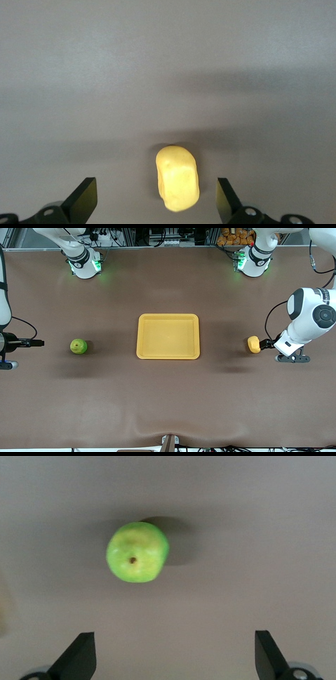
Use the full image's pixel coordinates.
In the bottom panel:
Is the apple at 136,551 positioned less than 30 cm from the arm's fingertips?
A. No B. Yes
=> B. Yes
